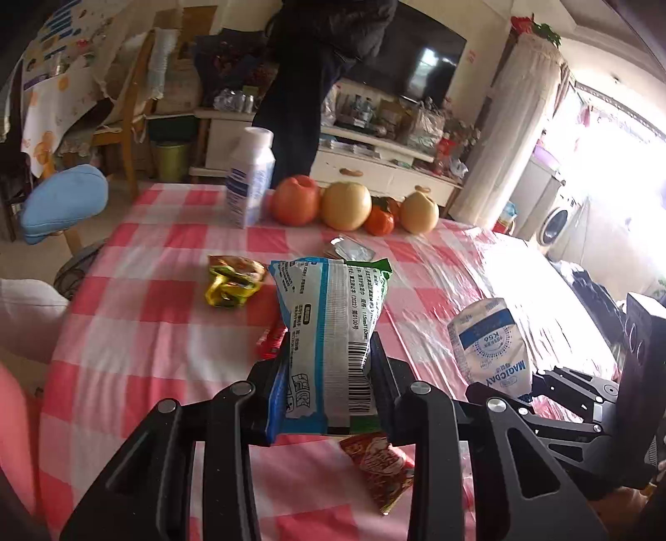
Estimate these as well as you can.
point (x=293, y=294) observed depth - 12 cm
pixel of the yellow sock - Yellow sock not visible
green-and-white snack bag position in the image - (x=329, y=333)
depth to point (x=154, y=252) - 26 cm
